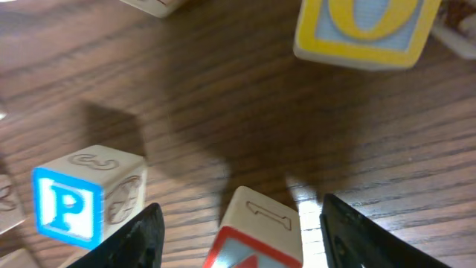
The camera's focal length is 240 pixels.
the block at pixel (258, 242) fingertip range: 1.8 centimetres
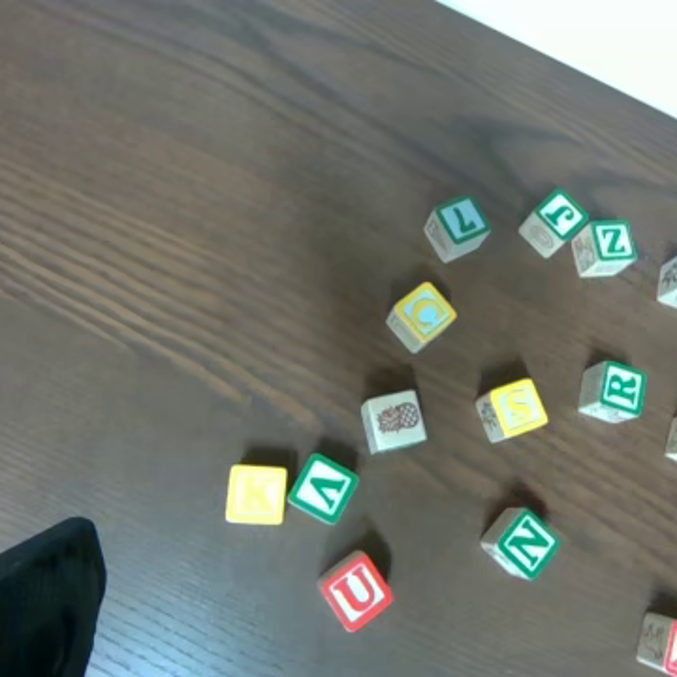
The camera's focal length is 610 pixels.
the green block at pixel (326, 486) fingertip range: 25.2 centimetres
